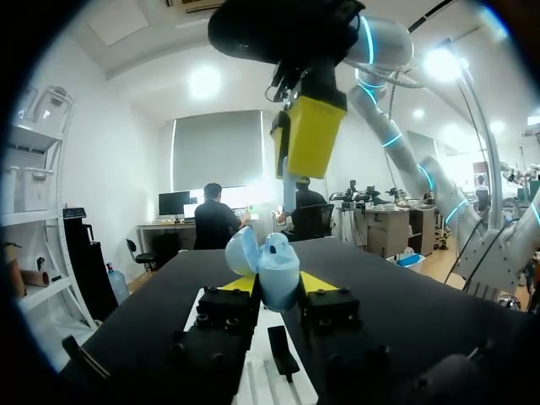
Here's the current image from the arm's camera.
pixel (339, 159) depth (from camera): 2.87 metres.
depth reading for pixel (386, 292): 0.27 metres.
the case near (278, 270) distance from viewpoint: 0.10 metres.
